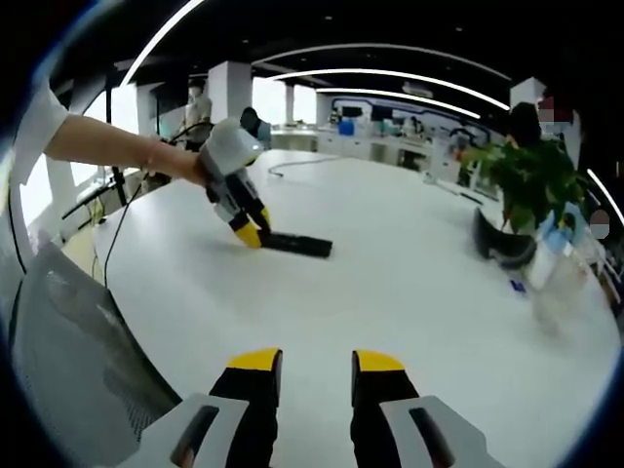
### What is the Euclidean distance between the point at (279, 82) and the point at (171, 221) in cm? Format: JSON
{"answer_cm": 618.2}

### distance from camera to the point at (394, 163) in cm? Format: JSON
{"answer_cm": 396.0}

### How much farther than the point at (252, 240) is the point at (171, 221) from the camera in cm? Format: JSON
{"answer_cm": 9.9}

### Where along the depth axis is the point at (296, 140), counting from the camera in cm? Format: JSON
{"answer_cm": 339.1}

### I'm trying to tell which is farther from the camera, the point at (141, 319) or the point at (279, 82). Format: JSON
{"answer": "point at (279, 82)"}

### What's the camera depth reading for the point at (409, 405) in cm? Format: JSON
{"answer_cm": 5.2}

